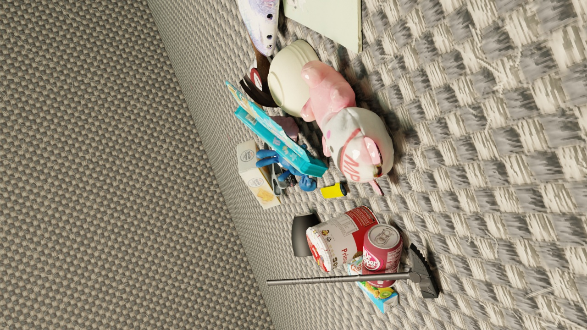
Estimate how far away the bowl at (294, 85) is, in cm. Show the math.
Opposite edges: (303, 39), (284, 111)
Real span ≈ 14.1 cm
Span in pixels = √((303 - 284)² + (111 - 39)²) = 74 px
Focal length ≈ 420 px
Distance = focal length × real span / span in pixels = 420 × 14.1 / 74 = 80.0 cm
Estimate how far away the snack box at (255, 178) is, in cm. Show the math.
Opposite edges: (241, 142), (269, 208)
Real span ≈ 20.7 cm
Span in pixels = √((269 - 241)² + (208 - 142)²) = 72 px
Distance = focal length × real span / span in pixels = 420 × 20.7 / 72 = 120.8 cm
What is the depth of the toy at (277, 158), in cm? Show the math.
Opposite edges: (256, 152), (315, 189)
Real span ≈ 16.2 cm
Span in pixels = √((315 - 256)² + (189 - 152)²) = 70 px
Distance = focal length × real span / span in pixels = 420 × 16.2 / 70 = 97.2 cm
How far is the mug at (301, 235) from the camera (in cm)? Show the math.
Opposite edges: (309, 213), (298, 256)
Real span ≈ 11.7 cm
Span in pixels = √((309 - 298)² + (256 - 213)²) = 44 px
Distance = focal length × real span / span in pixels = 420 × 11.7 / 44 = 111.7 cm
